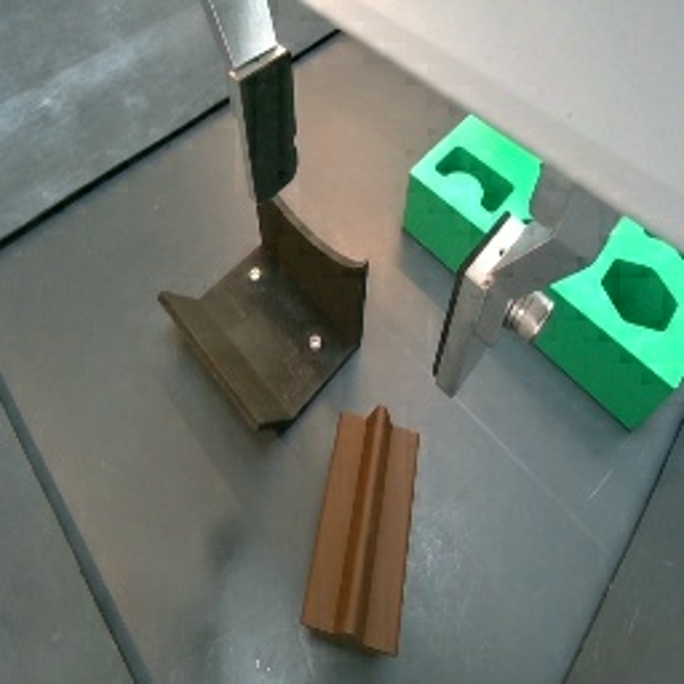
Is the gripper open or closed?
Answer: It is open.
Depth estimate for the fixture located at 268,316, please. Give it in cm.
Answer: 34.7
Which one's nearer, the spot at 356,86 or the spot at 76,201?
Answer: spot at 76,201
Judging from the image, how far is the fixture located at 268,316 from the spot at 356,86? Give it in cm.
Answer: 28.4
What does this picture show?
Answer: A gripper with two metal fingers is above a grey surface that holds a dark bracket-like part with two screws, a brown ridged piece and a green block with shaped cutouts.
